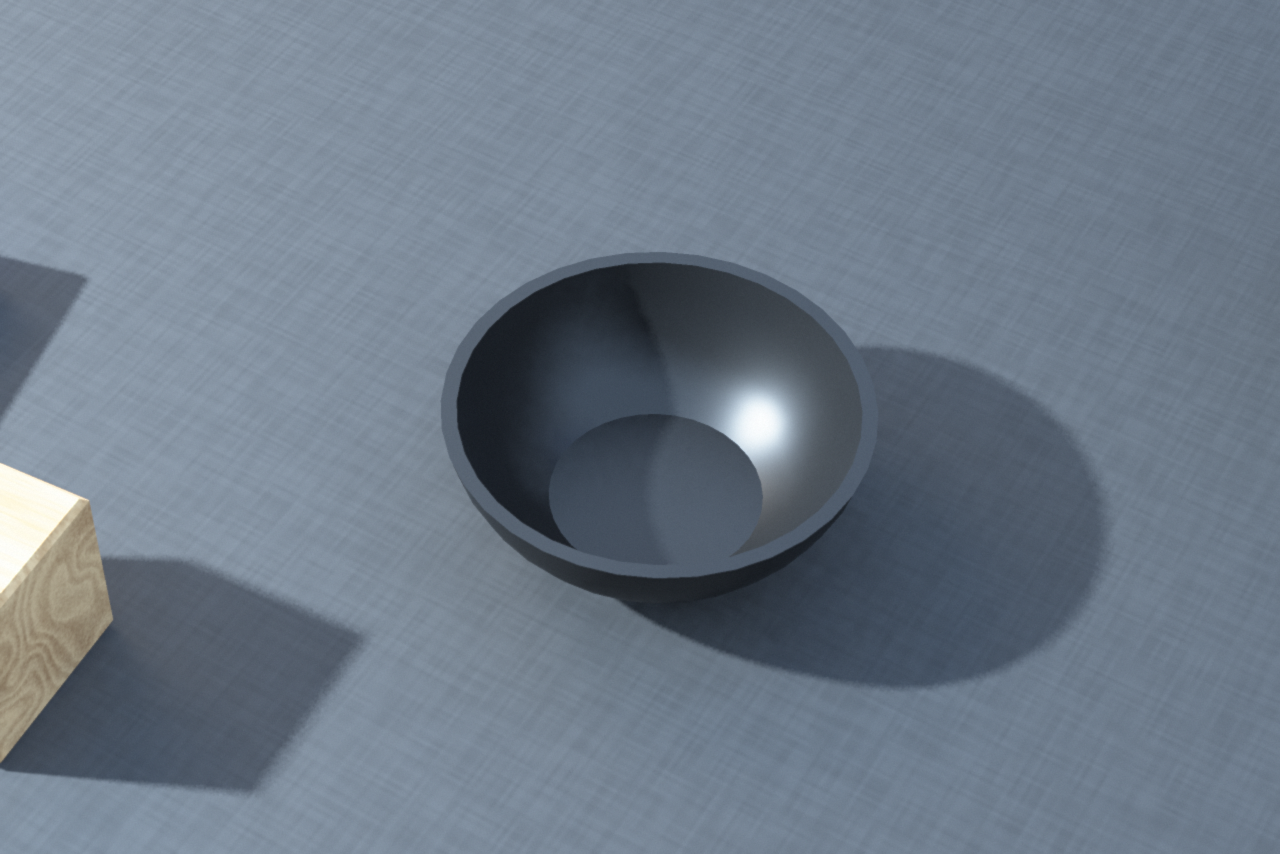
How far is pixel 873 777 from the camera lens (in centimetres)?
49.8

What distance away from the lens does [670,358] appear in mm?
551

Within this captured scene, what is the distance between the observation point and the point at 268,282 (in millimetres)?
579

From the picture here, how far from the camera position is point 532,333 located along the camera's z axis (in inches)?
21.28

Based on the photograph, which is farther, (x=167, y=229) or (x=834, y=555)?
(x=167, y=229)

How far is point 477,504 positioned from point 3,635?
8.8 cm

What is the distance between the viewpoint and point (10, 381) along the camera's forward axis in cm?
55.8

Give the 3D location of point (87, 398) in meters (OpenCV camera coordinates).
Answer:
(-0.113, -0.006, 0.556)

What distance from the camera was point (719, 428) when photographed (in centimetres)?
54.8

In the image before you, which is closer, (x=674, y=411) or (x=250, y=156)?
(x=674, y=411)

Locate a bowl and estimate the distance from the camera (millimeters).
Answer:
(658, 424), 549 millimeters

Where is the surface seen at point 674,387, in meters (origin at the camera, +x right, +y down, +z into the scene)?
(0.007, -0.008, 0.552)

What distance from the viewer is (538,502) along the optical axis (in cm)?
53.3

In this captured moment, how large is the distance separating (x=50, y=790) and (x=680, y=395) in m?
0.148

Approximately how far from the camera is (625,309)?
548 millimetres

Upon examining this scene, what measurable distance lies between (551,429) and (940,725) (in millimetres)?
99

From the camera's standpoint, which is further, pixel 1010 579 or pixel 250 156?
pixel 250 156

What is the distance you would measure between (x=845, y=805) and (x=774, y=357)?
9.7 cm
